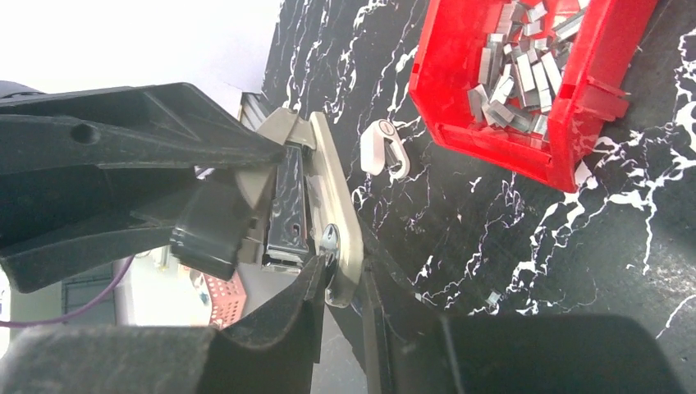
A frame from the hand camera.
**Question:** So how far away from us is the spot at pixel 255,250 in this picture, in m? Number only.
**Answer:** 0.147

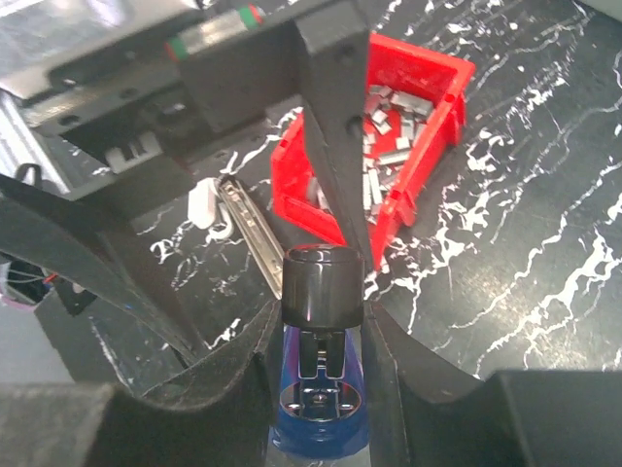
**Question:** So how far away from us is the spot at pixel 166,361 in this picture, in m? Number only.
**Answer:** 0.456

